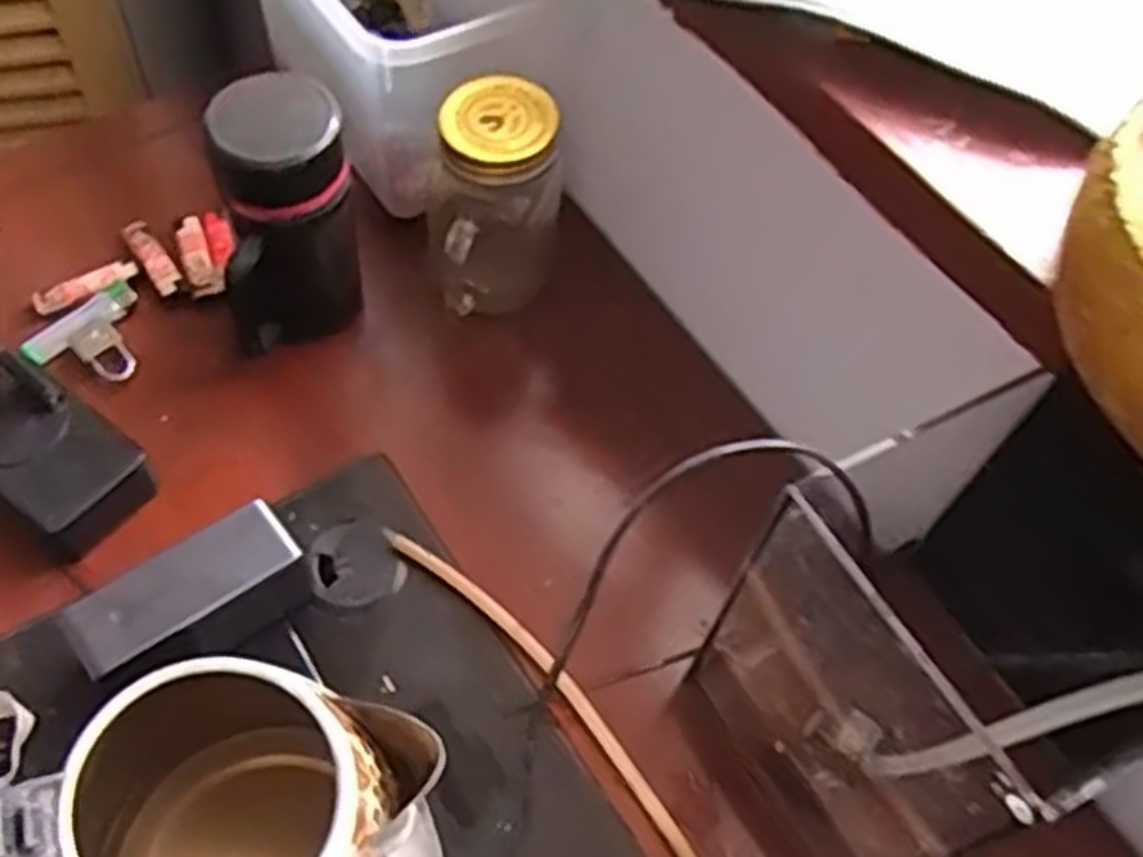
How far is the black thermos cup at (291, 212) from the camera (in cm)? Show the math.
Opposite edges: (265, 72), (305, 341)
Actual size: about 17.0 cm
Size in the image = sqrt((305 - 265)^2 + (341 - 72)^2) = 272 px
Focal length: about 1030 px
Distance = focal length * actual size / size in the image = 1030 * 17.0 / 272 = 64.4 cm
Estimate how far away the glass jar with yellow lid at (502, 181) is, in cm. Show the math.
Opposite edges: (510, 75), (480, 315)
Actual size: about 15.2 cm
Size in the image = sqrt((510 - 480)^2 + (315 - 75)^2) = 242 px
Distance = focal length * actual size / size in the image = 1030 * 15.2 / 242 = 64.7 cm
